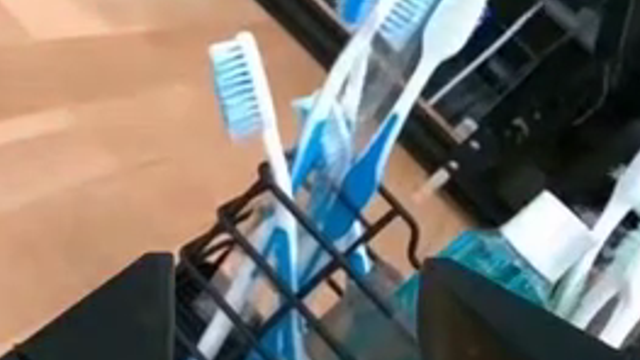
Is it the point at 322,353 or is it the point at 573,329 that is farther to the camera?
the point at 322,353

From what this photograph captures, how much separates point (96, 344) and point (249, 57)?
0.575ft

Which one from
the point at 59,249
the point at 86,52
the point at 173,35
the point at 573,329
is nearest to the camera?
the point at 573,329

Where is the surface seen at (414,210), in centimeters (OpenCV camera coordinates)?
(7.2, 2.3, 63.7)

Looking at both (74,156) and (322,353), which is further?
(74,156)

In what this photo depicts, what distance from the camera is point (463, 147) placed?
77.6 centimetres

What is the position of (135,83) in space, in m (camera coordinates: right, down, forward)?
(-0.112, -0.058, 0.463)

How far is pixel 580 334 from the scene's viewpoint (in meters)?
0.085

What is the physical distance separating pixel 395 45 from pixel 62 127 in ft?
0.626

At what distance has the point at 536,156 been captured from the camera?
2.258 ft

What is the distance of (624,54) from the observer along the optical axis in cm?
67.9

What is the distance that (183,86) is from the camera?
506 millimetres

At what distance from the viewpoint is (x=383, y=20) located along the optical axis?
0.267m

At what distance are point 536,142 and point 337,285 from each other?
447 millimetres

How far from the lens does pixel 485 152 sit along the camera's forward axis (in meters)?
0.764

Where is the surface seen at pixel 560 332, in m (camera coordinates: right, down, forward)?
(0.024, 0.016, 0.085)

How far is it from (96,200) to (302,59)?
1.247 ft

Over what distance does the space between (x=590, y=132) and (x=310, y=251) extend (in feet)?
1.477

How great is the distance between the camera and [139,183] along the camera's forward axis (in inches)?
15.58

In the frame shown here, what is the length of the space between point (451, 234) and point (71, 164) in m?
0.365

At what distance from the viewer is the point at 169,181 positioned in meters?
0.416

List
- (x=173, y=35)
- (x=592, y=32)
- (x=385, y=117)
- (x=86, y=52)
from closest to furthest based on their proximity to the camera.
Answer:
1. (x=385, y=117)
2. (x=86, y=52)
3. (x=173, y=35)
4. (x=592, y=32)

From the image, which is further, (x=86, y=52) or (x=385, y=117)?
(x=86, y=52)
